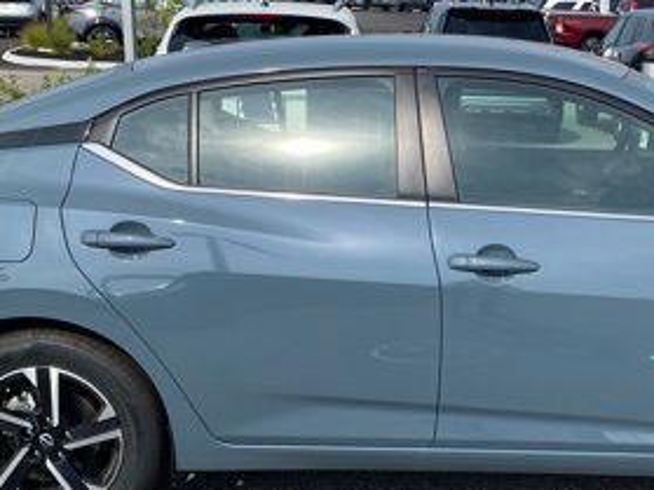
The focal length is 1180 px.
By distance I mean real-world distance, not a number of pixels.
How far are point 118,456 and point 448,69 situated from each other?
1646mm

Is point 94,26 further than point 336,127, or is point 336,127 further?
point 94,26

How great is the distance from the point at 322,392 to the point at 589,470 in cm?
89

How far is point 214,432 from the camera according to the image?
3845 mm

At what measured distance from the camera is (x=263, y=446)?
12.6ft

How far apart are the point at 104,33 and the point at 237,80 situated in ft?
82.4

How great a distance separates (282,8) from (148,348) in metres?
4.91

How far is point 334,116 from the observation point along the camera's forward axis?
3832 mm

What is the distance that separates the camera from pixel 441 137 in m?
3.76

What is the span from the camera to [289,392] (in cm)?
377

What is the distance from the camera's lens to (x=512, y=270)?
357 centimetres

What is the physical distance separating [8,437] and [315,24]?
481cm

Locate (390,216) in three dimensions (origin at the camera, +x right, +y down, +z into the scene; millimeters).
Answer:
(199, -88, 3689)

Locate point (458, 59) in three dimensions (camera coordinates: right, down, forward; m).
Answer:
(0.43, -0.61, 3.85)

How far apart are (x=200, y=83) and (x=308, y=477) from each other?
151cm

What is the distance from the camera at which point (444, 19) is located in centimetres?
1358

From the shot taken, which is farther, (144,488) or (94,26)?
(94,26)

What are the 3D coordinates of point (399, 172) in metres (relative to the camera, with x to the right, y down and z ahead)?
(0.23, -0.23, 3.74)

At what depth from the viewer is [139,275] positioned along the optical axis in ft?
12.3

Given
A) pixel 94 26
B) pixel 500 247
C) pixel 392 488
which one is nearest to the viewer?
pixel 500 247

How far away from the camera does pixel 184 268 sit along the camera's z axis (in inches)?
147

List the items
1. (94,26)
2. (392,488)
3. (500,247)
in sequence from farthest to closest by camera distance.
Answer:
1. (94,26)
2. (392,488)
3. (500,247)

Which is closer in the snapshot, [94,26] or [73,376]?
[73,376]
